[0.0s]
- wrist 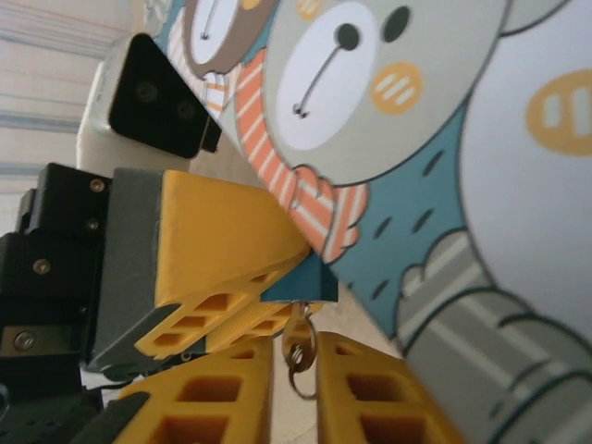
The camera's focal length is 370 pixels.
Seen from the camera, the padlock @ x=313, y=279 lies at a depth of 9.0cm.
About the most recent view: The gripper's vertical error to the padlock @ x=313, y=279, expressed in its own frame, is 1.9cm up.
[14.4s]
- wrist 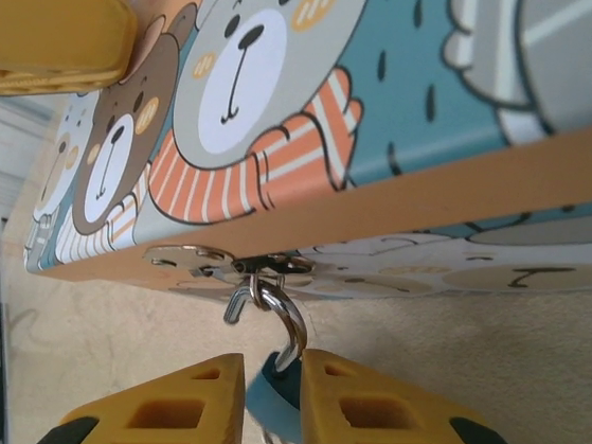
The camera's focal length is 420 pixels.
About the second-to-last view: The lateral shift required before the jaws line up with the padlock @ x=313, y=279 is 0.4cm right.
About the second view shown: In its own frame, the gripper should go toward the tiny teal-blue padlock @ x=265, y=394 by 0.2cm left and 1.4cm down.
